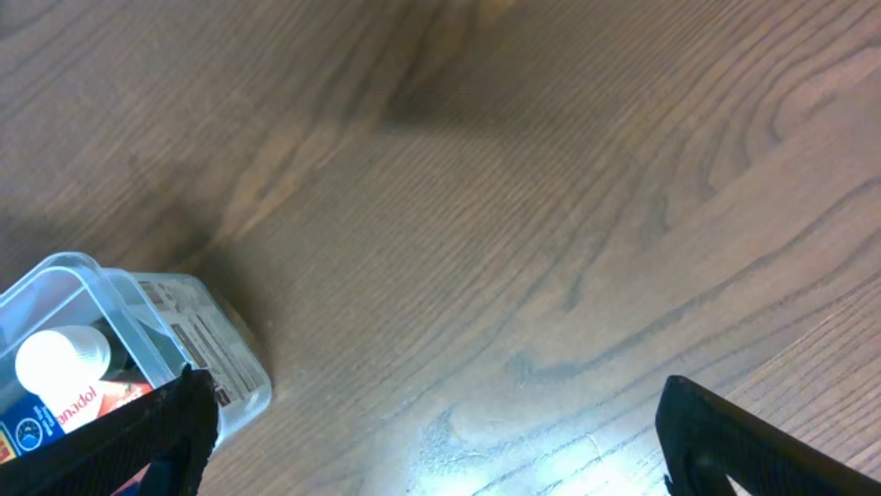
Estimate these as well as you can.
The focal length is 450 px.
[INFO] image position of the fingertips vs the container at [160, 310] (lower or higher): lower
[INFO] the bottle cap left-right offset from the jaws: left 17 cm
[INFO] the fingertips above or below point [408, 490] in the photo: above
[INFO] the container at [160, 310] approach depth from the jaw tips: 13 cm
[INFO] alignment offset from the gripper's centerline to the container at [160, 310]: left 15 cm, then down 6 cm
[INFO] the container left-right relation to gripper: left
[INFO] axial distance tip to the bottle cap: 9 cm
